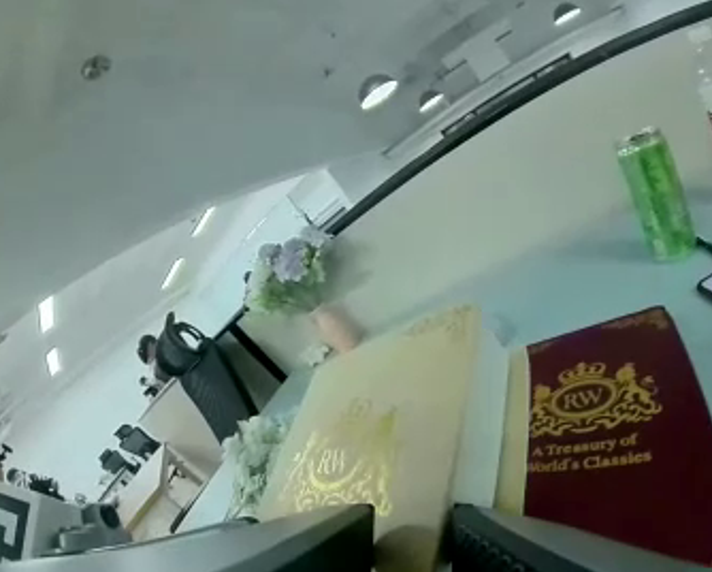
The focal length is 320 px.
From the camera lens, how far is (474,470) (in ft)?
0.323

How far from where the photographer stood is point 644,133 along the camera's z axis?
0.823 ft

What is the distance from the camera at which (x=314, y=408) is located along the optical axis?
16.4cm

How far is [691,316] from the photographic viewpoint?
7.55 inches

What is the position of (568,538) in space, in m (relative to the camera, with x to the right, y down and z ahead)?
(0.051, 0.062, 0.053)

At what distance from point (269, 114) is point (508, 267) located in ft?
14.512

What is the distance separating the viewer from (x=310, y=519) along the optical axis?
0.079 metres

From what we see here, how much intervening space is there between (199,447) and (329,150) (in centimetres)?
452.8

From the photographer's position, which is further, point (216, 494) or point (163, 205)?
point (163, 205)

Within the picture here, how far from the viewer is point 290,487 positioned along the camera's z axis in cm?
13.8

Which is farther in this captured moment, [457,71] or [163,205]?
[457,71]

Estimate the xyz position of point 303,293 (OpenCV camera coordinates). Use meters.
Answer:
(-0.122, 0.016, 0.760)

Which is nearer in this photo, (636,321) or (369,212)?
(636,321)

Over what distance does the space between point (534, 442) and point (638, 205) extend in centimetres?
30.0

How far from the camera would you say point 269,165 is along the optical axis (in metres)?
4.001

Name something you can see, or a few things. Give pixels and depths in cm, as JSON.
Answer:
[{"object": "gold book", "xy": [371, 457], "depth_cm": 11.9}, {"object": "red book", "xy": [627, 438], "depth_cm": 12.5}]

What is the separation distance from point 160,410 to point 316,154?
408.9 cm

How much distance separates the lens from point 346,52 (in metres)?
4.291
